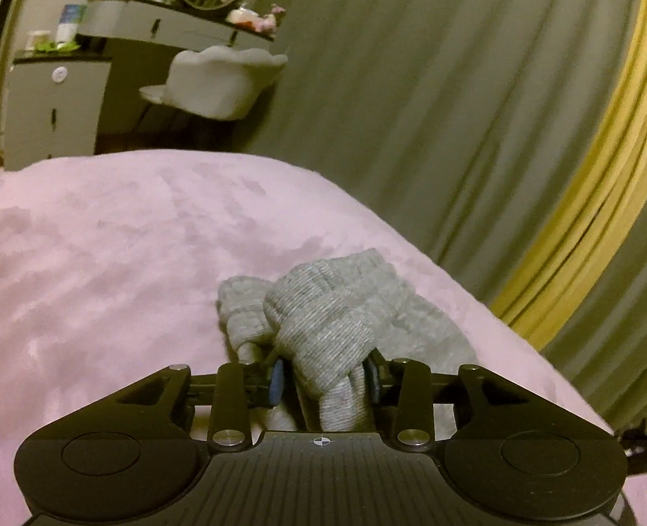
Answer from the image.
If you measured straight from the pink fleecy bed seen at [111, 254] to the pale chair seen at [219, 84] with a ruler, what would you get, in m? I'd say 1.094m.
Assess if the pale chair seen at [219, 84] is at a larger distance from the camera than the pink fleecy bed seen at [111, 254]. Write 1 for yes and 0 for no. 1
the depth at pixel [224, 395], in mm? About 78mm from the camera.
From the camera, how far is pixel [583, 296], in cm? Around 84.5cm.
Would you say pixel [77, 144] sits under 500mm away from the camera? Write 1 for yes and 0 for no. 0
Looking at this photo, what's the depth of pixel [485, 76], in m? Pixel [485, 76] sits about 0.853m away.
